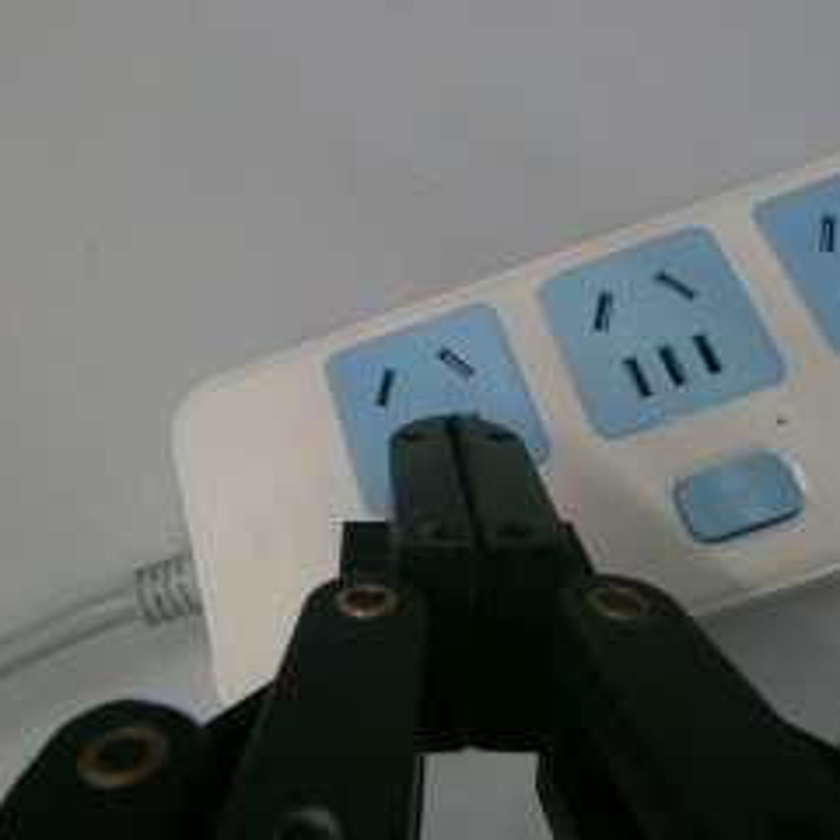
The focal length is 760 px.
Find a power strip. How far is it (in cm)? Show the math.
Pixel: (789, 376)
Edges: (590, 244), (710, 609)
Size in the image = sqrt((710 - 590)^2 + (609 - 244)^2) = 384 px
Real size: about 6.8 cm
Depth = focal length * real size / size in the image = 760 * 6.8 / 384 = 13.5 cm
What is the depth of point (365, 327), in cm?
14.8
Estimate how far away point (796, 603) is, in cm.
14.1
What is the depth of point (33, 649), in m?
0.168
